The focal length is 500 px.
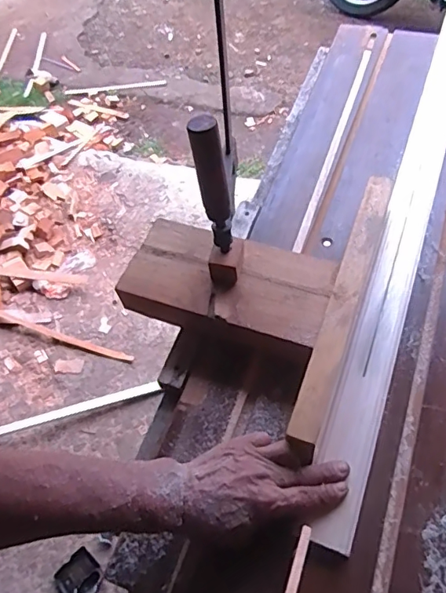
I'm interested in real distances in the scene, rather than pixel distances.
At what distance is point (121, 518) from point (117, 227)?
149.3 centimetres

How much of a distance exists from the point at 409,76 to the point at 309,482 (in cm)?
71.1

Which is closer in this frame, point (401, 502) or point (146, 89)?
point (401, 502)

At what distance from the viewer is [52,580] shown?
4.008 ft

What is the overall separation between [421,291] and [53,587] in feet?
3.674

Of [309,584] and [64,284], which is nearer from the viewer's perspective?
[309,584]

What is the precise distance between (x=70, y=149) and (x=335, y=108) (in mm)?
1537

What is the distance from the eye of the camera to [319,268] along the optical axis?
1.991ft

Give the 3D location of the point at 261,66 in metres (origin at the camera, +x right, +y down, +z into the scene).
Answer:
(0.192, -1.160, 2.508)

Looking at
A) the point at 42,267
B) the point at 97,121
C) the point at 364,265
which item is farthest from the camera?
the point at 97,121

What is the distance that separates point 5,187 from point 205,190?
159.7 centimetres

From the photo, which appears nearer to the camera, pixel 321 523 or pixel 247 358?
pixel 321 523

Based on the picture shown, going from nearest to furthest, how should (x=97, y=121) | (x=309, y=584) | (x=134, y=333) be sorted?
(x=309, y=584) → (x=134, y=333) → (x=97, y=121)

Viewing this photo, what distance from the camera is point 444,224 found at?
2.230 ft

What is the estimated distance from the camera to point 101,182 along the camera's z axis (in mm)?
1941

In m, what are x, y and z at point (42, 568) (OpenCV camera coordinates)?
(-0.434, 0.655, 1.236)

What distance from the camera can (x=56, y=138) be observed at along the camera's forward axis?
7.046 ft

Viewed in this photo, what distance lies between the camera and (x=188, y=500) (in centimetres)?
45.3

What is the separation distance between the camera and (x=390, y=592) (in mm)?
459

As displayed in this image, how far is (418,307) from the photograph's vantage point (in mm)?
614

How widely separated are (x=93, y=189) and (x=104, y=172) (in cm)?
10.0

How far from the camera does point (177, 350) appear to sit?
2.002 ft

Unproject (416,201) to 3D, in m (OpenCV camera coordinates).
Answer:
(0.271, -0.134, 0.700)
